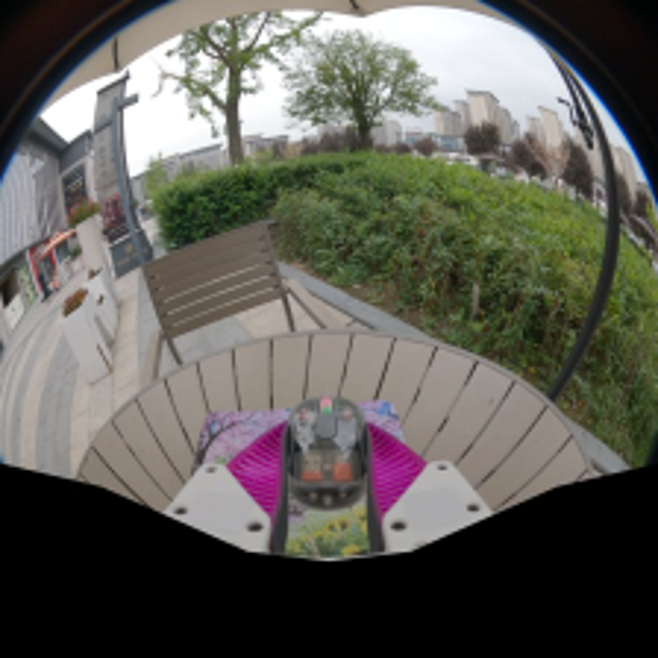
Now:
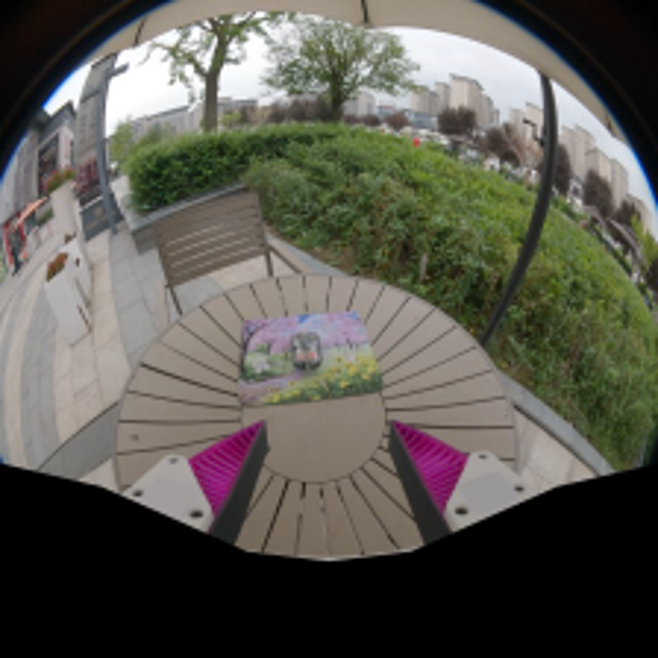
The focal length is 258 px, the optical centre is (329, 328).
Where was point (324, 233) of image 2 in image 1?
[362, 268]
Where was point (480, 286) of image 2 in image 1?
[539, 315]
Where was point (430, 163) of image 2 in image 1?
[467, 179]
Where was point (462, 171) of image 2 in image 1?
[499, 186]
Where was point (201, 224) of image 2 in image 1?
[199, 264]
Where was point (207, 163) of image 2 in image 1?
[233, 198]
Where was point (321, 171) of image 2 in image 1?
[353, 199]
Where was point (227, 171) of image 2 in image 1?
[257, 206]
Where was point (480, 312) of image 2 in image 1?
[541, 347]
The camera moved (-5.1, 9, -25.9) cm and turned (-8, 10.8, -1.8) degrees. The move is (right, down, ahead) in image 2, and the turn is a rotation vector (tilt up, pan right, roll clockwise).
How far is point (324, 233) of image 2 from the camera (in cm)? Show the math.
Same point in image 1: (362, 268)
Lens distortion: small
With the camera's turn undone = (362, 268) rotated by (8, -10.8, 1.8) degrees = (316, 229)
Shift in x = 316 - 324 = -8 px, too small to triangulate
Depth ≈ 238.0 cm
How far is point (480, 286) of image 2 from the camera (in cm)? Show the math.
Same point in image 1: (539, 315)
Lens distortion: too large to triangulate
Depth ≈ 153.5 cm
